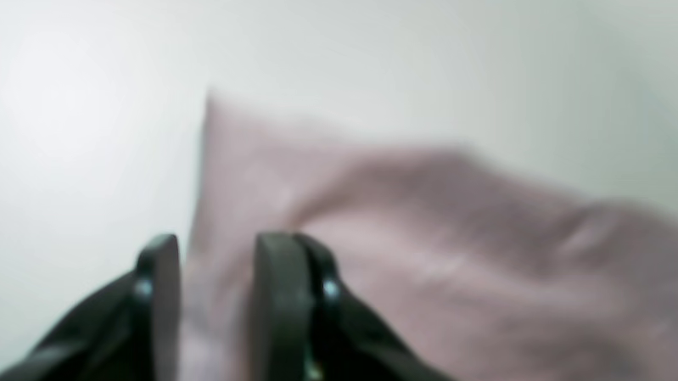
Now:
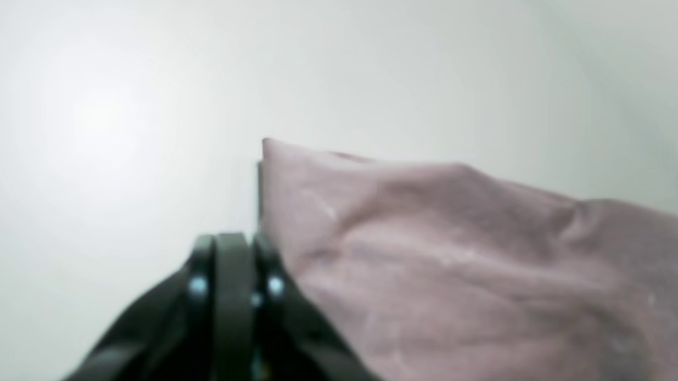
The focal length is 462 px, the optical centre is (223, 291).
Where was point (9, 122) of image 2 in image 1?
out of view
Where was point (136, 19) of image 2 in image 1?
out of view
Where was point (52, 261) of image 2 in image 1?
out of view
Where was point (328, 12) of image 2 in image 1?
out of view
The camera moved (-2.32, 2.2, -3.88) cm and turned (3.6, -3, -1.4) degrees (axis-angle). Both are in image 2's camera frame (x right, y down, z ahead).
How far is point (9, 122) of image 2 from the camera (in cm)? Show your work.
In image 1: out of view, so can't triangulate
Depth: about 17.1 cm
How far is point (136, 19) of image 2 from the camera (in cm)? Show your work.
In image 1: out of view, so can't triangulate
Depth: about 18.8 cm
